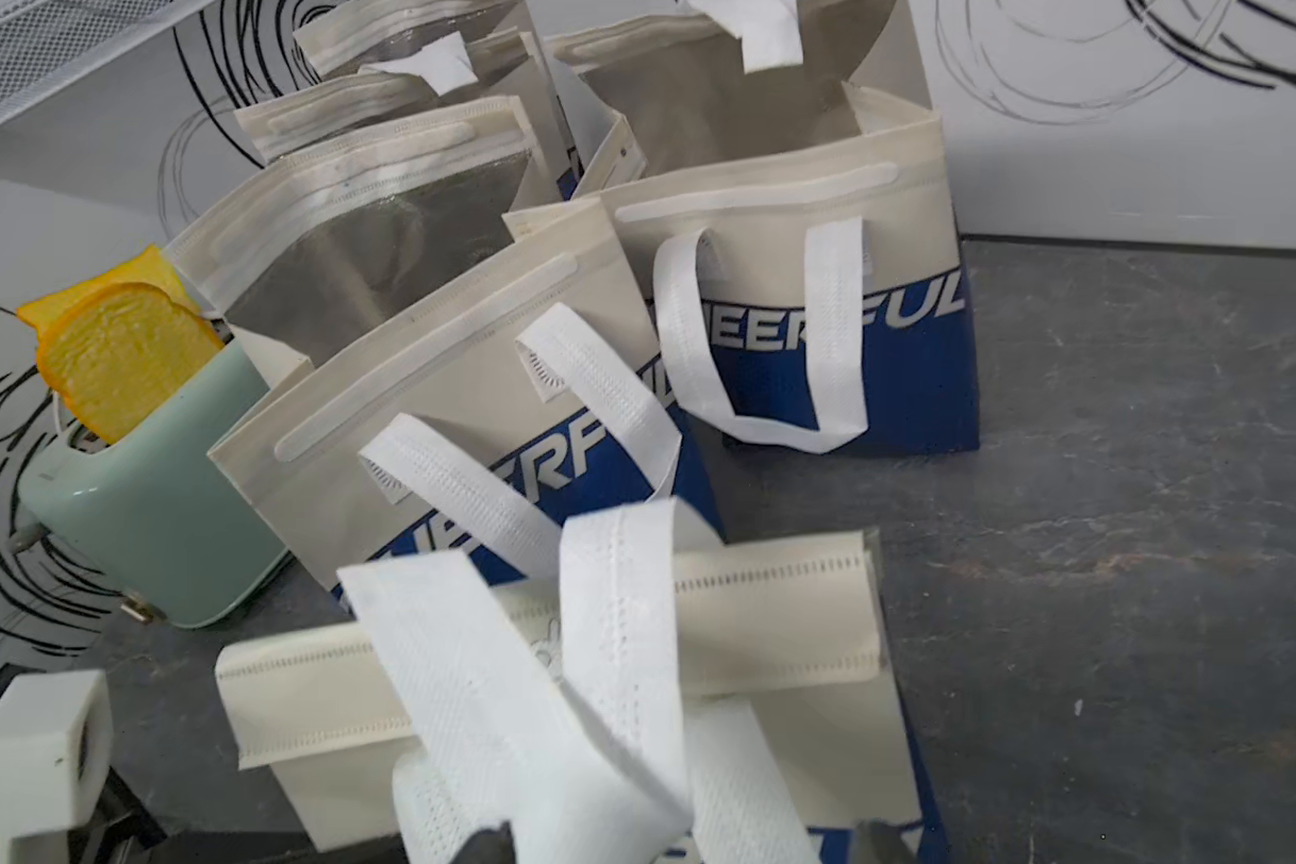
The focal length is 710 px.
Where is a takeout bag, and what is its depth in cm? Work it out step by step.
Pixel: (492, 418)
Edges: (266, 521), (659, 359)
Apparent size = sqrt((659 - 266)^2 + (521 - 359)^2) = 425 px
Physical size ≈ 19.3 cm
Distance from the camera = focal length * physical size / apparent size = 710 * 19.3 / 425 = 32.2 cm
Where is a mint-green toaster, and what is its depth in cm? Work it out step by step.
Pixel: (137, 502)
Edges: (135, 427), (228, 611)
Apparent size = sqrt((228 - 135)^2 + (611 - 427)^2) = 206 px
Physical size ≈ 15.9 cm
Distance from the camera = focal length * physical size / apparent size = 710 * 15.9 / 206 = 54.8 cm
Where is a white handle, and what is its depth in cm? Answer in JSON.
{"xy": [832, 250], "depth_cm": 32.0}
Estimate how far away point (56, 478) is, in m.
0.531
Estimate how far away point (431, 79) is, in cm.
41.5
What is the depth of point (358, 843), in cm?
23.8
